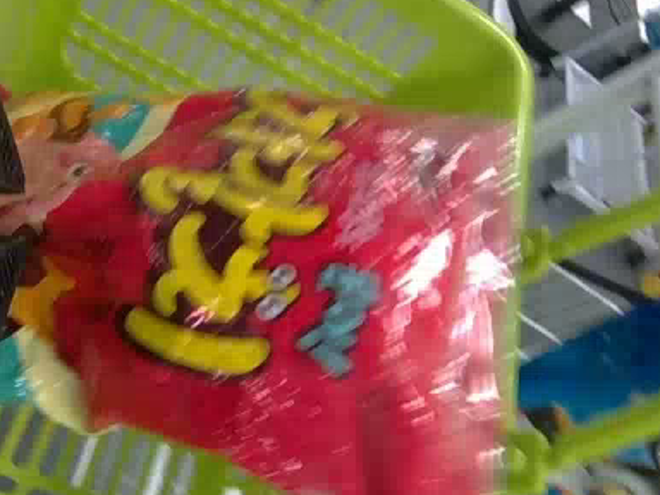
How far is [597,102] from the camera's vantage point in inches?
16.43

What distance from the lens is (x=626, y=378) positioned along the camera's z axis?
17.50 inches

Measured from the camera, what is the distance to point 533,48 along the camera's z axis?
2.379 m

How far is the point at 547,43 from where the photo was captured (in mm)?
2374

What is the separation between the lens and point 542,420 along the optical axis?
0.471m

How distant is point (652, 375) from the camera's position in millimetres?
435
